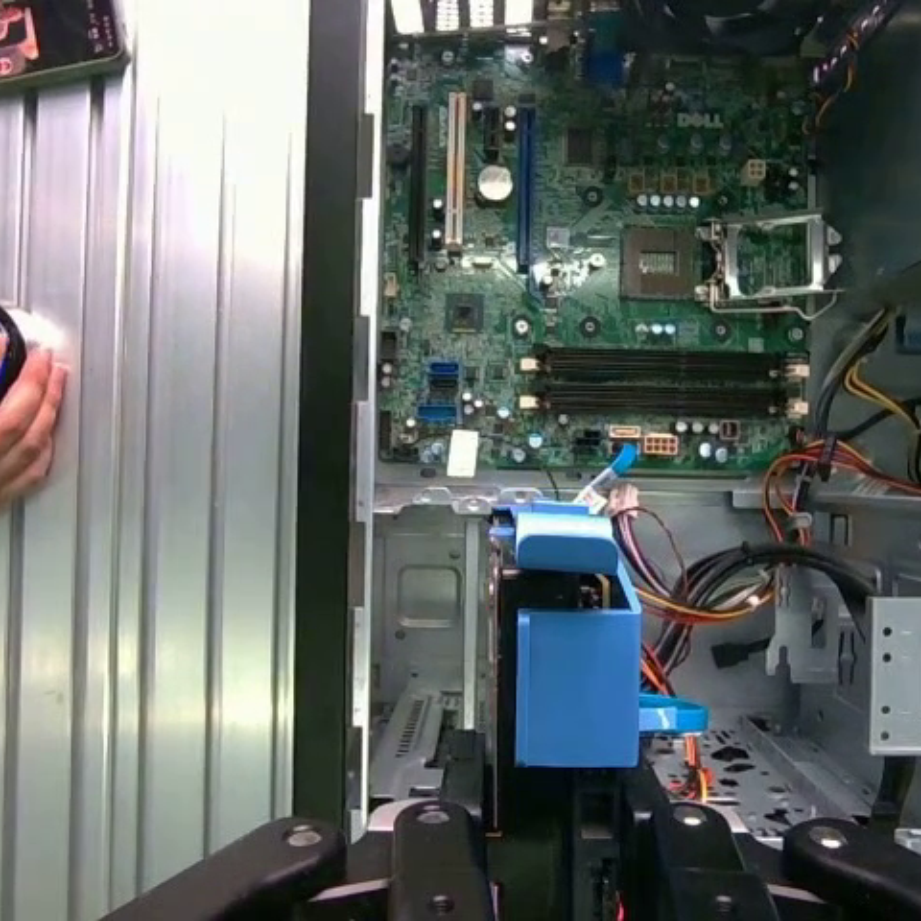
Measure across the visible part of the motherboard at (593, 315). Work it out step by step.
Physical size: about 23.3 cm
Opposite edges: (590, 468), (600, 54)
Size in pixels = sqrt((600 - 590)^2 + (468 - 54)^2) = 414 px
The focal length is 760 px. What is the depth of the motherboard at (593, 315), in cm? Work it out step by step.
Depth = focal length * physical size / size in pixels = 760 * 23.3 / 414 = 42.8 cm
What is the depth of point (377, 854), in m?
0.105
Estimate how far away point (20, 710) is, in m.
0.446
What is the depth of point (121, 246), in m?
0.449
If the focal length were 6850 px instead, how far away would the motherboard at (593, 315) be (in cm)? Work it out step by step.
Depth = focal length * physical size / size in pixels = 6850 * 23.3 / 414 = 385.5 cm
